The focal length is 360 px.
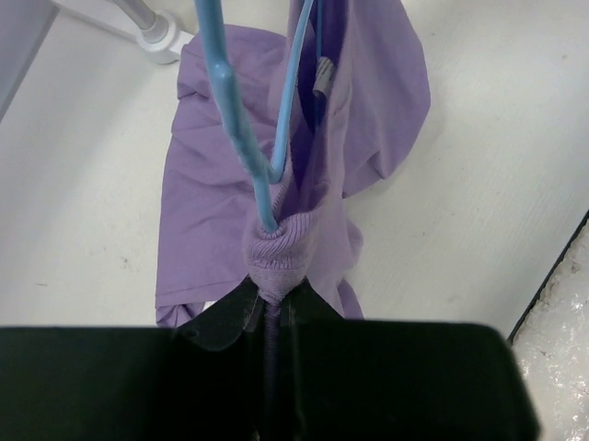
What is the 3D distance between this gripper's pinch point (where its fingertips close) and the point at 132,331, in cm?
11.2

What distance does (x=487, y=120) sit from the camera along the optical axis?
0.372 meters

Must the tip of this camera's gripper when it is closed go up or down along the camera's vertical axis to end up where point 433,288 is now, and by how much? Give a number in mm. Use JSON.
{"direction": "down", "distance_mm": 48}

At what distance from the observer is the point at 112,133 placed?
471 millimetres

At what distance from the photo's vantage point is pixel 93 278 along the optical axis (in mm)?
463

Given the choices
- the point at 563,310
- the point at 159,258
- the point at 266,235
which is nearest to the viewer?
the point at 266,235

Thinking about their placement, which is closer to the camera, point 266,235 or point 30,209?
point 266,235

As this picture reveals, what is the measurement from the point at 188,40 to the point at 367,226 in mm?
309

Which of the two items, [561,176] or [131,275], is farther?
[131,275]

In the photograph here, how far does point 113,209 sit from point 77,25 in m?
0.269

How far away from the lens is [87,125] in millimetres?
481

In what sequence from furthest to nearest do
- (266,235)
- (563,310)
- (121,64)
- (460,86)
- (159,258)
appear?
(121,64)
(159,258)
(460,86)
(563,310)
(266,235)

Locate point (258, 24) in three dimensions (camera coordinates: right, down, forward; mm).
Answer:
(-40, -247, 436)

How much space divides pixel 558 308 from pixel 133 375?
421 millimetres

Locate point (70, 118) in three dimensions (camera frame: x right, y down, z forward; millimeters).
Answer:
(-303, -149, 488)

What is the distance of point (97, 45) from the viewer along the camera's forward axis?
48.6 centimetres

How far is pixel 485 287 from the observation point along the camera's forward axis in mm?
363

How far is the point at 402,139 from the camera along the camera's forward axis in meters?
0.336

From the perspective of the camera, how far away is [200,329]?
7.7cm

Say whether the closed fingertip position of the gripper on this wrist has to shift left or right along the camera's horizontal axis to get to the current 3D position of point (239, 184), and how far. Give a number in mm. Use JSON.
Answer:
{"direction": "left", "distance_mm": 52}

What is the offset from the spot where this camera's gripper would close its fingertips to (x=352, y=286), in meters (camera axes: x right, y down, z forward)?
(0.072, 0.049, 0.243)

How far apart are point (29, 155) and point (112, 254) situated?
197 millimetres

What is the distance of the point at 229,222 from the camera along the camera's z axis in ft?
1.361

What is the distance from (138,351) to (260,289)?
68 mm

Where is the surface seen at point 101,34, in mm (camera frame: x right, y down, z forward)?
(-259, -262, 486)

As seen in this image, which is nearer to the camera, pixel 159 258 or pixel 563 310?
pixel 563 310
